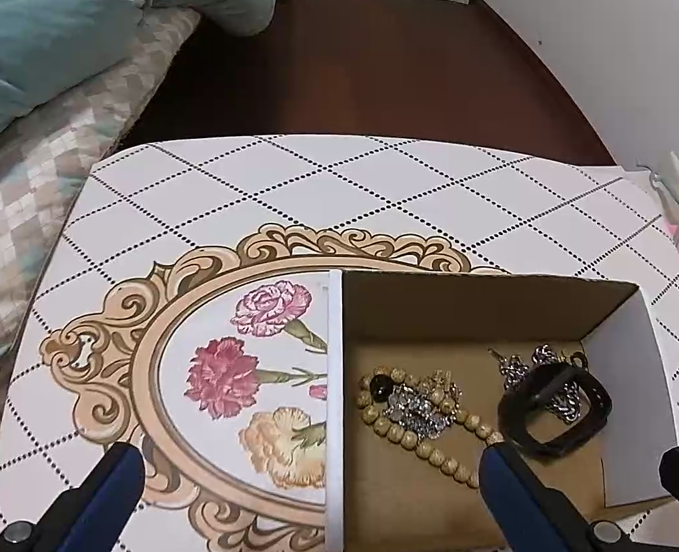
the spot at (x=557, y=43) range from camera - 1.16 meters
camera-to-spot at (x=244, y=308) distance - 0.25 meters
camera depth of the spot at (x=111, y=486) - 0.08 meters
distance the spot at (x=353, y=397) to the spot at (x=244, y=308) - 0.09 meters
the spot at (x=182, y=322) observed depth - 0.24 meters
